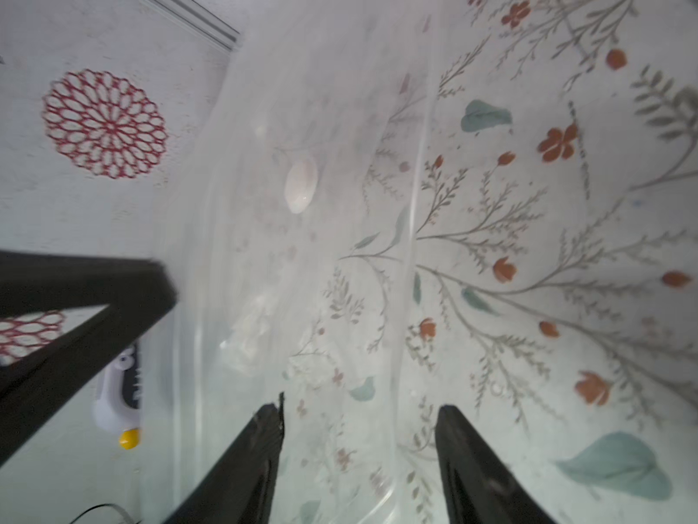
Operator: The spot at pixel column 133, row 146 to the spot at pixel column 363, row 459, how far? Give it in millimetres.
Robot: About 652 millimetres apart.
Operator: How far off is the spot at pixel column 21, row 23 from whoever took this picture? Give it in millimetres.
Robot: Around 457 millimetres.
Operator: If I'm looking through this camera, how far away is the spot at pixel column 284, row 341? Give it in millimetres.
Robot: The spot at pixel column 284, row 341 sits about 294 millimetres away.
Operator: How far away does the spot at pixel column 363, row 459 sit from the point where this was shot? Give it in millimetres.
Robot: The spot at pixel column 363, row 459 sits about 196 millimetres away.
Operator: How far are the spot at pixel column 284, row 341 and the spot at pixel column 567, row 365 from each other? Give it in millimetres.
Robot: They're about 235 millimetres apart.
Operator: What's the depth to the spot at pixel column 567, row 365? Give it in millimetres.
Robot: 121 millimetres, roughly.
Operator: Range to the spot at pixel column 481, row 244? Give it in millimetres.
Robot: Its depth is about 157 millimetres.
